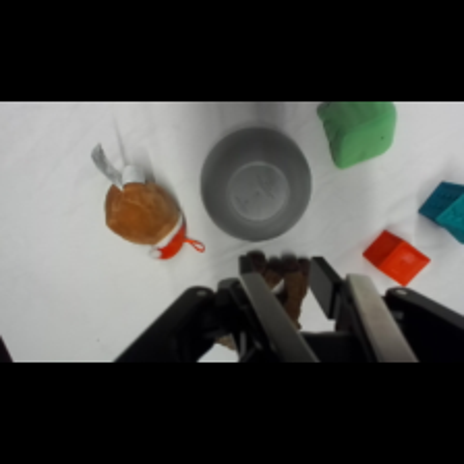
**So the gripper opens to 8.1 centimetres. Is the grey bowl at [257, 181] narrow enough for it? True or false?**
False.

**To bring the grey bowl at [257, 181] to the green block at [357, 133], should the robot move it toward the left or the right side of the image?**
Right.

